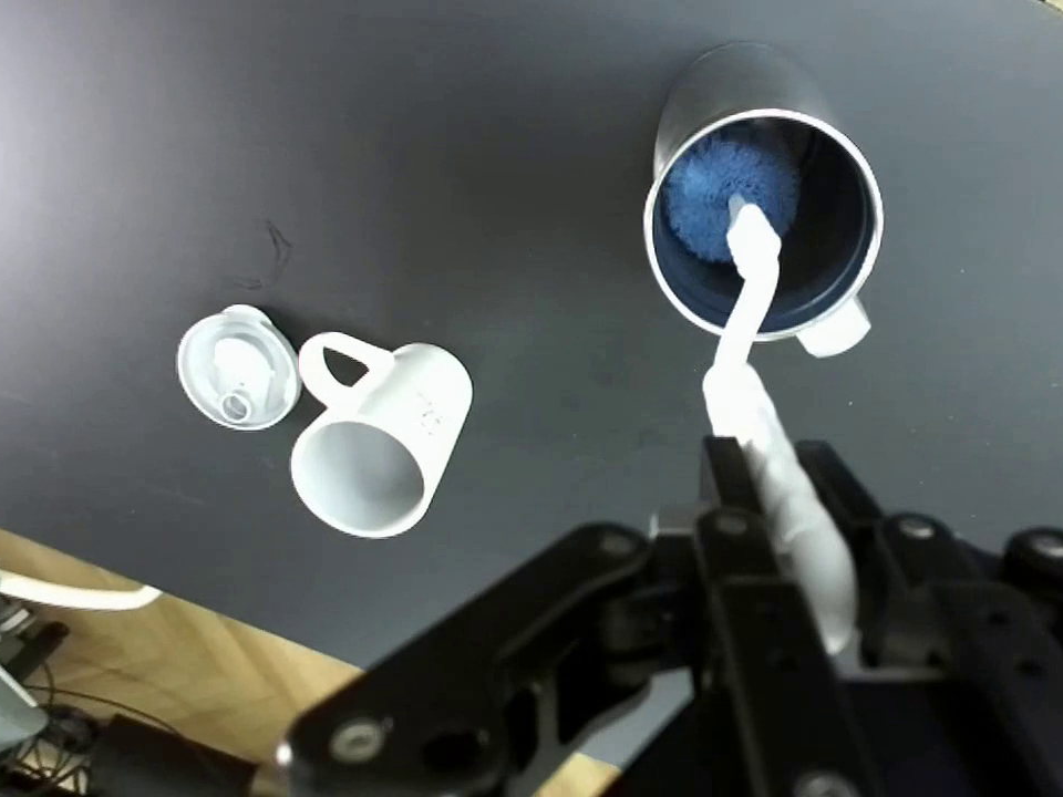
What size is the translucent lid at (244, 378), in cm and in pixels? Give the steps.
True size ≈ 8.7 cm
Edges: (199, 321), (278, 420)
Apparent size = √((278 − 199)² + (420 − 321)²) = 127 px
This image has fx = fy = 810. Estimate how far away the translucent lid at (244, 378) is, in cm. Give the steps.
Depth = focal length × true size ÷ apparent size = 810 × 8.7 ÷ 127 = 55.5 cm
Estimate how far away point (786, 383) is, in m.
0.568
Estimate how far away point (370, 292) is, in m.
0.564
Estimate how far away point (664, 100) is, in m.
0.488
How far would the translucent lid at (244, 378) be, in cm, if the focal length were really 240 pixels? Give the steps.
Depth = focal length × true size ÷ apparent size = 240 × 8.7 ÷ 127 = 16.4 cm
